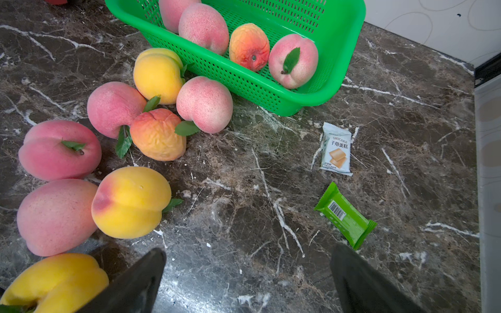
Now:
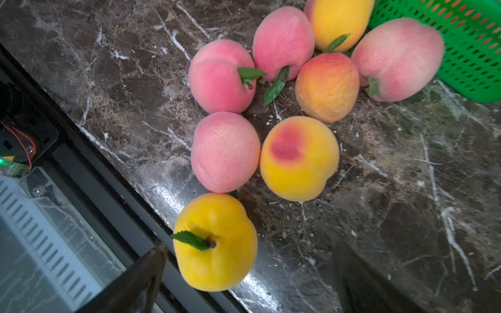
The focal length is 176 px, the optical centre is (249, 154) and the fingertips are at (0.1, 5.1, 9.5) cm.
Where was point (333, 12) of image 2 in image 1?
[144, 81]
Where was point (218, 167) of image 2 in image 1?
[36, 234]
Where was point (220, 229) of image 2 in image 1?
[44, 290]
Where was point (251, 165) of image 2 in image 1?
[80, 221]
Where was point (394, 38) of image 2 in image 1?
[187, 93]
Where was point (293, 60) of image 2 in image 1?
[120, 122]
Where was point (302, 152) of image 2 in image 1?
[112, 200]
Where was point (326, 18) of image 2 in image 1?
[143, 85]
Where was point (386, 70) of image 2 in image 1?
[191, 115]
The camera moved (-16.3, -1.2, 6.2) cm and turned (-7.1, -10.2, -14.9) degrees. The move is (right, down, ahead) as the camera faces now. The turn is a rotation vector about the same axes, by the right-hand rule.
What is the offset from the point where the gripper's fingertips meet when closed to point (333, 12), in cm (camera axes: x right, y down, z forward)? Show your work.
In image 1: (144, 81)
Lens distortion: small
With the camera's turn undone = (144, 81) rotated by (7.1, 10.2, 14.9) degrees = (201, 40)
Shift in x = 201 - 333 = -132 px
Pixels from centre = 201 - 249 = -48 px
Depth = (focal length * move right - pixels from centre * move ahead) / shift = (176 * (-16.3) - (-48) * 6.2) / (-132) = (-2868.8 - (-297.6)) / (-132) = -2571.2 / (-132) = 19.5 cm
Right of the camera ≈ 9.3 cm
Down from the camera ≈ -14.8 cm
From the fingertips = (right, down, depth) - fingertips = (9.3, -14.8, 19.5) - (0.1, 5.1, 9.5) = (9.2, -19.9, 10.0) cm
Between the fingers? no
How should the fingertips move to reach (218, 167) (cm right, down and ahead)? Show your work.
In image 1: (36, 234)
Lens distortion: small
With the camera's turn undone = (36, 234) rotated by (7.1, 10.2, 14.9) degrees = (96, 156)
Shift in x = 96 - 218 = -122 px
Pixels from centre = 96 - 249 = -153 px
Depth = (focal length * move right - pixels from centre * move ahead) / shift = (176 * (-16.3) - (-153) * 6.2) / (-122) = (-2868.8 - (-948.6)) / (-122) = -1920.2 / (-122) = 15.7 cm
Right of the camera ≈ -2.8 cm
Down from the camera ≈ 1.0 cm
From the fingertips = (right, down, depth) - fingertips = (-2.8, 1.0, 15.7) - (0.1, 5.1, 9.5) = (-2.9, -4.1, 6.2) cm
Between the fingers? no
